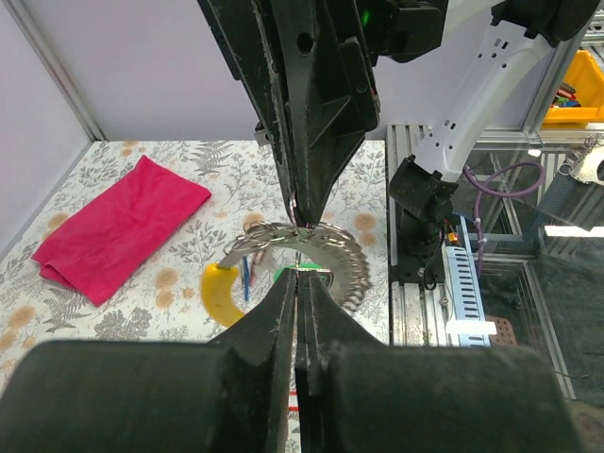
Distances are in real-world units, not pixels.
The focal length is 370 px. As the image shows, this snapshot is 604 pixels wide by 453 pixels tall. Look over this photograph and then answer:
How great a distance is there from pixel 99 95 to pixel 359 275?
3.005 feet

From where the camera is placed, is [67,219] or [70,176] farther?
[70,176]

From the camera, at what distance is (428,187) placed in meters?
0.50

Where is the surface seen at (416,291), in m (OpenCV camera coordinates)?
(0.172, 0.091, 0.560)

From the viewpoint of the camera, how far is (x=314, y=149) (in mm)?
172

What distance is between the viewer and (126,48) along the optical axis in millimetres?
763

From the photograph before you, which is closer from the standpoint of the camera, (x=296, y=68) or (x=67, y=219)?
(x=296, y=68)

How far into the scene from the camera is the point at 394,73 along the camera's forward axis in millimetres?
743

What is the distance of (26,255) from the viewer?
2.229 ft

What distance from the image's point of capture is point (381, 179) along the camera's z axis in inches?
28.46

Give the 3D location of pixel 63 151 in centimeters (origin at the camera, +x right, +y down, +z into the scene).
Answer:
(-56.1, -18.6, 84.7)

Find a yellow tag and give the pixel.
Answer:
[218, 294]

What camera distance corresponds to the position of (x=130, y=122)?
0.90 metres

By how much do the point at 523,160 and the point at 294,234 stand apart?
73.1 centimetres

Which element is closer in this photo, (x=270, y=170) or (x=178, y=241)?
(x=178, y=241)

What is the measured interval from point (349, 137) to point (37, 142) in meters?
0.84

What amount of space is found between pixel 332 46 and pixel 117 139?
0.93m

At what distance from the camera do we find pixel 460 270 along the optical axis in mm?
576
